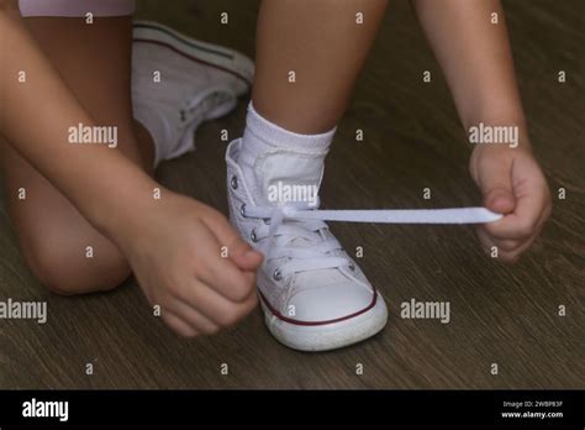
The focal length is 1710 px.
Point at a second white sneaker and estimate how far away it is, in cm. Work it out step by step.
Pixel: (182, 85)
Edge pixels: (170, 158), (189, 37)
Size in pixels = sqrt((189 - 170)**2 + (158 - 37)**2) = 122 px
Real size ~ 9.5 cm
Distance = focal length * real size / size in pixels = 1710 * 9.5 / 122 = 133.2 cm
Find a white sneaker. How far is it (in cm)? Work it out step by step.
Pixel: (300, 266)
Edge pixels: (228, 147), (349, 342)
Size in pixels = sqrt((349 - 228)**2 + (342 - 147)**2) = 229 px
Real size ~ 15.1 cm
Distance = focal length * real size / size in pixels = 1710 * 15.1 / 229 = 112.8 cm
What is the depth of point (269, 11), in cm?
108.5
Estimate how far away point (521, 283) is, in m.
1.157
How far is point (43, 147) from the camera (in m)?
1.010
